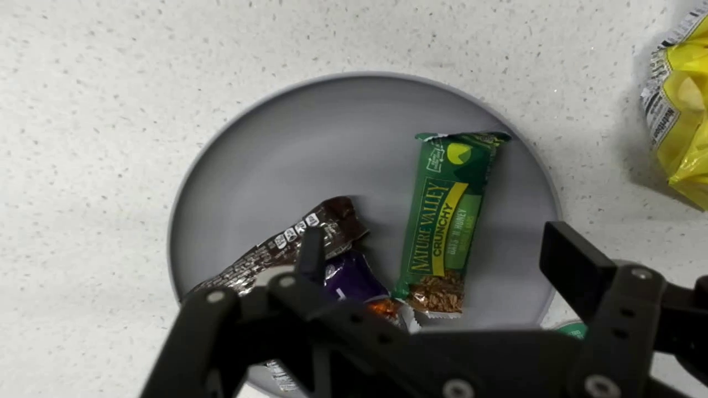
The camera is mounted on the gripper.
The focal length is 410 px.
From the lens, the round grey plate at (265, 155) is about 25.3 cm away.
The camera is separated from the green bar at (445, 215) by 24.5 cm.
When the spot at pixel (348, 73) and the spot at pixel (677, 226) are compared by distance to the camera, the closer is the spot at pixel (348, 73).
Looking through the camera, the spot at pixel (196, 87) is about 23.9 cm away.
